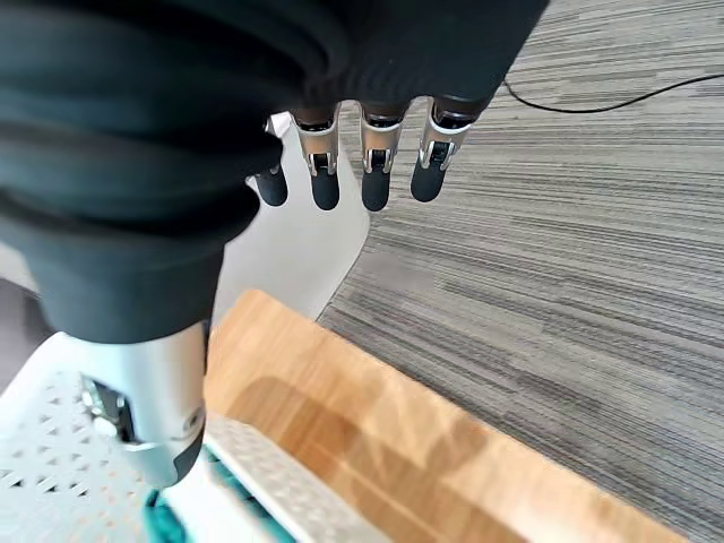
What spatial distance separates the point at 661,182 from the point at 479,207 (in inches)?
12.46

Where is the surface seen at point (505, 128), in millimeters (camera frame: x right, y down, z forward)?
(407, -401, 897)

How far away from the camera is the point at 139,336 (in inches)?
2.40

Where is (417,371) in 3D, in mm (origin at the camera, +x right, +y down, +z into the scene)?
(145, 161, 688)

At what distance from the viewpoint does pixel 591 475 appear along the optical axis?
48.1 centimetres

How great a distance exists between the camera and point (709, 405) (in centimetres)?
45.5

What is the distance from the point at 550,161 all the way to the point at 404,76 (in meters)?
0.865

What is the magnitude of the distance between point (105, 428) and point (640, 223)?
0.802 meters

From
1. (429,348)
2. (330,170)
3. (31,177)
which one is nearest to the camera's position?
(31,177)

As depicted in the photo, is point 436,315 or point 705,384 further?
point 436,315

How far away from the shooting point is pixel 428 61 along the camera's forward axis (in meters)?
0.072

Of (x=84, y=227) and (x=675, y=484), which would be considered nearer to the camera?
(x=84, y=227)

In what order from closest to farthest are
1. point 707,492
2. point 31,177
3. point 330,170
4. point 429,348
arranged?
point 31,177 < point 330,170 < point 707,492 < point 429,348

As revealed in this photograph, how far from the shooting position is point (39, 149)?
0.141 feet

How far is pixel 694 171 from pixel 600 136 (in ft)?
0.624

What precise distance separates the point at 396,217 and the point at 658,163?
529mm

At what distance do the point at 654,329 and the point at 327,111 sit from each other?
2.119 feet

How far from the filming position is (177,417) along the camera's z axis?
7.7cm

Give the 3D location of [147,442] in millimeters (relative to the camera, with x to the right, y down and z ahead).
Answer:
(-42, 33, 77)

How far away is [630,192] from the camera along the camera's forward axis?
65.7cm

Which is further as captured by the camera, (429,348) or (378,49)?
(429,348)

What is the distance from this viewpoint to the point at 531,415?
0.551m

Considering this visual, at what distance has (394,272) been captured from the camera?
84.8 cm
